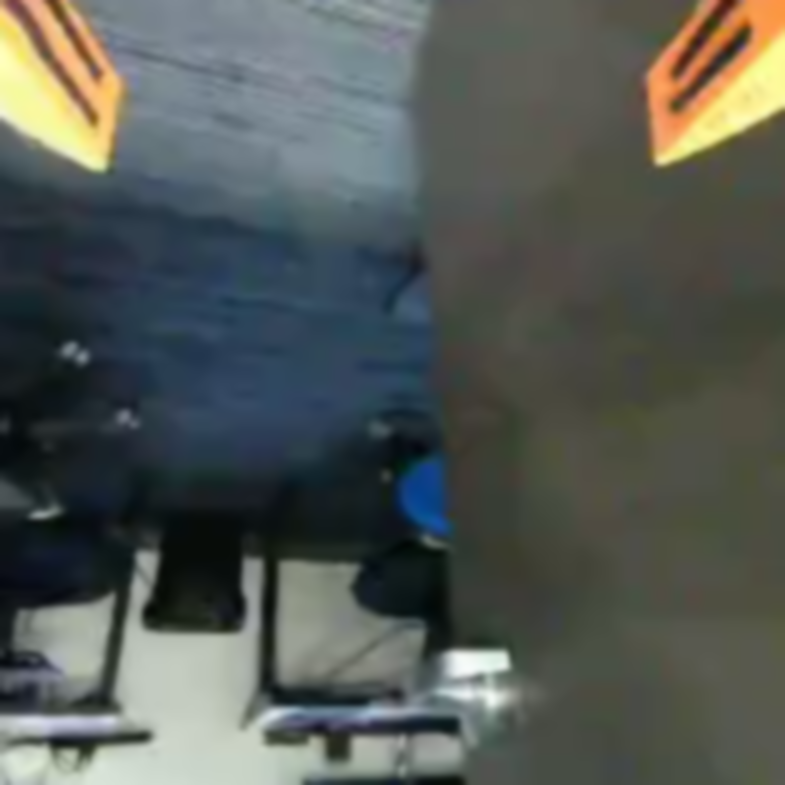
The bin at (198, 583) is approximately 0.32 meters in width.
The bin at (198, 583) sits 2.72 meters from the camera.
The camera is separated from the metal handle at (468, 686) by 0.65 meters.
